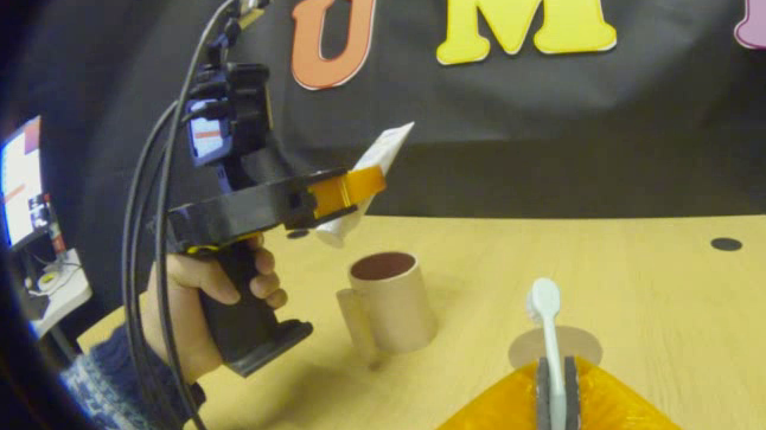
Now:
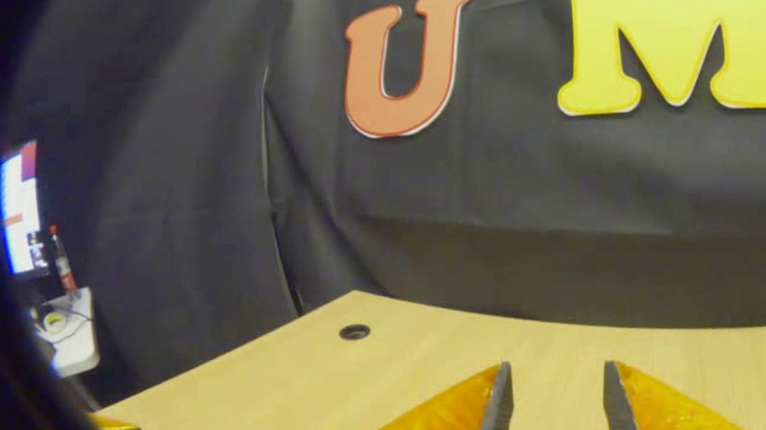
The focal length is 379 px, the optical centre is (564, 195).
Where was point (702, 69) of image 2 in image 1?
[529, 29]
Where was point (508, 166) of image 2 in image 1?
[403, 102]
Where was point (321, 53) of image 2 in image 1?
[273, 29]
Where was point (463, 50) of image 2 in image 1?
[377, 24]
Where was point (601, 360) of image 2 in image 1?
[463, 232]
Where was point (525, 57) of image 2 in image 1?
[419, 26]
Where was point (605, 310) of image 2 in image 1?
[471, 202]
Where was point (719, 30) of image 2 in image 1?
[542, 2]
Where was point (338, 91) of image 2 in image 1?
[286, 57]
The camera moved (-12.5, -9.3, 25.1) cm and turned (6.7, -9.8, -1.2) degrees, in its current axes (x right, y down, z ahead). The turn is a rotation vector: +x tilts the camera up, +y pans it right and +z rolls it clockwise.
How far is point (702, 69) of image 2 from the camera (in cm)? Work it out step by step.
Match in image 1: (529, 29)
Lens distortion: too large to triangulate
Estimated depth: about 44.9 cm
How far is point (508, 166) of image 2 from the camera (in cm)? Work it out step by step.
Match in image 1: (403, 102)
Lens distortion: too large to triangulate
Estimated depth: about 55.9 cm
